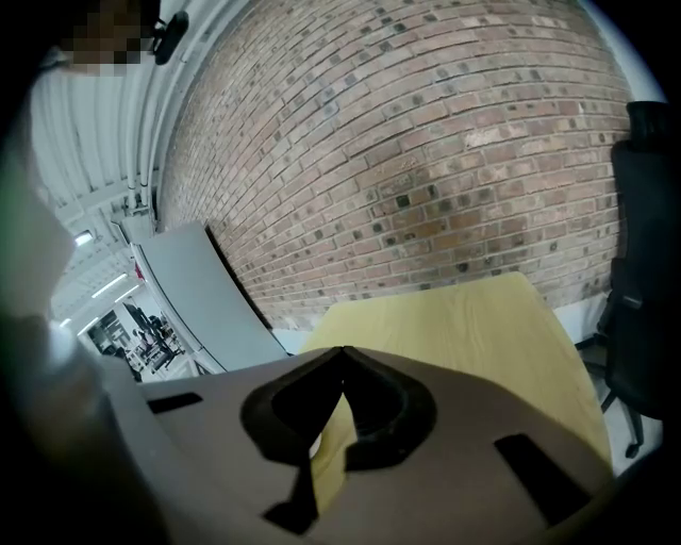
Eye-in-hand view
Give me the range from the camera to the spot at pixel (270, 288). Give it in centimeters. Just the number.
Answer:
108.7
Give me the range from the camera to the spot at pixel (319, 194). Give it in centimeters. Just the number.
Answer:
61.2
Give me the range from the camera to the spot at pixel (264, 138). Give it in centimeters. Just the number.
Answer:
57.1
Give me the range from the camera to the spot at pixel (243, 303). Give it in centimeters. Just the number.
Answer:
121.1
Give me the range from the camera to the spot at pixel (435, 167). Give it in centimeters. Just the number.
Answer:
41.2
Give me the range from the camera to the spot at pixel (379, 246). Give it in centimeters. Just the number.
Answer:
62.1
